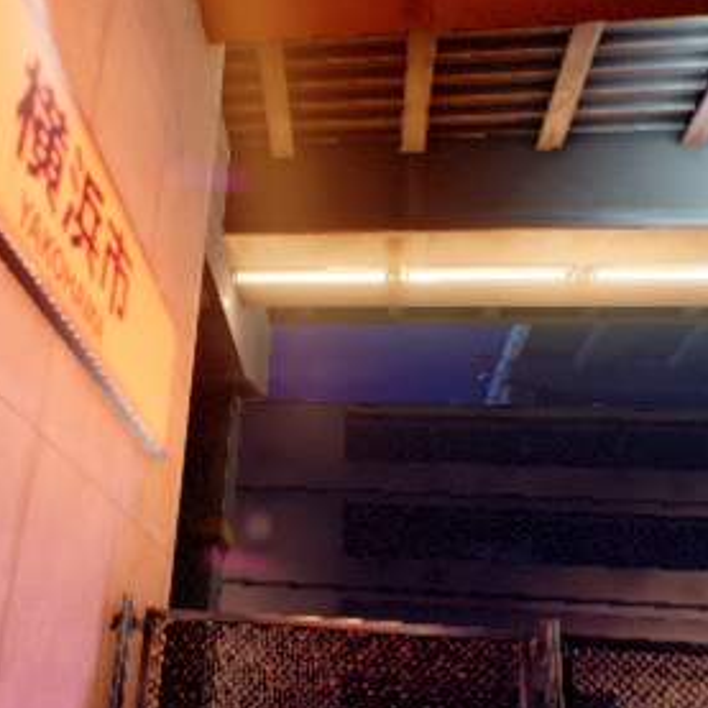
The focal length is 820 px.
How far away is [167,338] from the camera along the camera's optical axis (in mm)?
6063

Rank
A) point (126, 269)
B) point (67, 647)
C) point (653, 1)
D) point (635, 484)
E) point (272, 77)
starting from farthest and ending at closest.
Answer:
point (635, 484) → point (272, 77) → point (653, 1) → point (126, 269) → point (67, 647)

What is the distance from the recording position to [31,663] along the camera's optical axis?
371 centimetres

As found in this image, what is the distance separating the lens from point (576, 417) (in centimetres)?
2705

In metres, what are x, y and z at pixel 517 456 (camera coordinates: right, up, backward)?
(5.04, -3.39, -27.55)

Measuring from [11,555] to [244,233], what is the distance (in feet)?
26.2

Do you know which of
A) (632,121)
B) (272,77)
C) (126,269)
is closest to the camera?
(126,269)

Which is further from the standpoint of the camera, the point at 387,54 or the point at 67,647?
the point at 387,54

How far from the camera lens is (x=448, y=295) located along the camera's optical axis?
495 inches

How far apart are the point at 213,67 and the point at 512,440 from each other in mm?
21238

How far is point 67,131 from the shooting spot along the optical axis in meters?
3.96

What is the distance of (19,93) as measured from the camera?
338cm

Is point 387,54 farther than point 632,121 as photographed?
No

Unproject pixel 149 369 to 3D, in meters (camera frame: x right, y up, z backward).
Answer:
(-1.45, -0.11, -5.55)

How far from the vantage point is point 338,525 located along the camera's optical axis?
25.5 m

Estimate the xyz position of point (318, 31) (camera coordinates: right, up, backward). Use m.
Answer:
(-0.41, 3.03, -7.95)

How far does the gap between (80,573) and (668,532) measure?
82.1 feet

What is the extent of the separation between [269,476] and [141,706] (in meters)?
21.4

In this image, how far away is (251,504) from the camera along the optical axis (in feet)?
84.3

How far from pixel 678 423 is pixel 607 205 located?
17751mm

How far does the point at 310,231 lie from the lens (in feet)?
36.2

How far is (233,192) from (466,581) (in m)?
16.9
